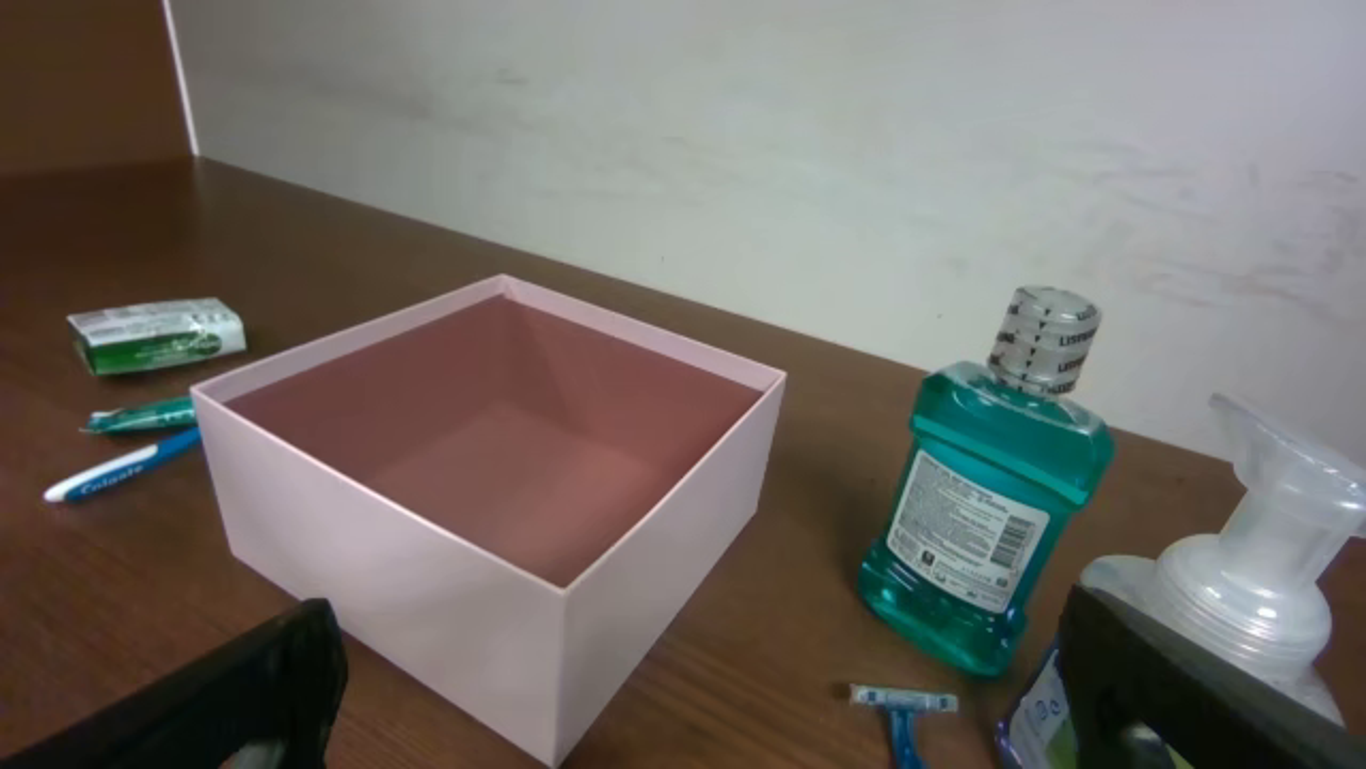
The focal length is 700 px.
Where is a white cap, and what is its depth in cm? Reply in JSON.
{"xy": [1051, 323], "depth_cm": 24.7}
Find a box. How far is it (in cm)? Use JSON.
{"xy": [491, 458], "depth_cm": 41.9}
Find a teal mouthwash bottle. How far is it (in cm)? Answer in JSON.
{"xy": [1012, 449], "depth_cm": 26.6}
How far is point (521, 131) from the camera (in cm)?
70.0
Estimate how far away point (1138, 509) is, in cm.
45.5
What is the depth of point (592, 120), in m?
0.66
